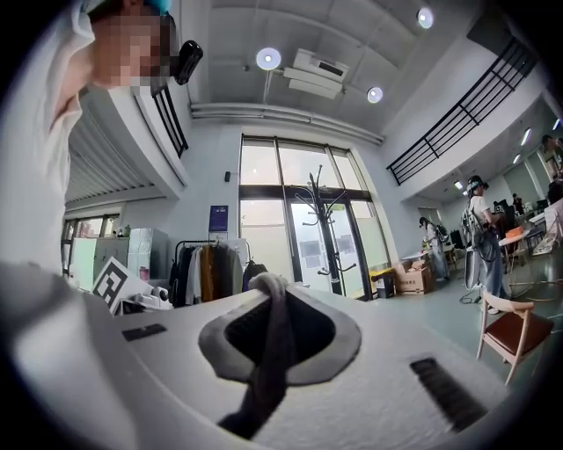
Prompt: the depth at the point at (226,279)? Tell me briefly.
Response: Estimated at 1.46 m.

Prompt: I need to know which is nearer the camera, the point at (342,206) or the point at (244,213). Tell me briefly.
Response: the point at (244,213)

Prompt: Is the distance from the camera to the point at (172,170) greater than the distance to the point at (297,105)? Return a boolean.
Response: false

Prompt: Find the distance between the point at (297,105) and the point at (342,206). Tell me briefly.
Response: Roughly 3.56 m.

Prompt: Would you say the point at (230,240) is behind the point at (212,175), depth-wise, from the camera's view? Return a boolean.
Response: false

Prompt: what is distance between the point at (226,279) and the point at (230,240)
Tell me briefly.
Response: The distance is about 0.54 m.

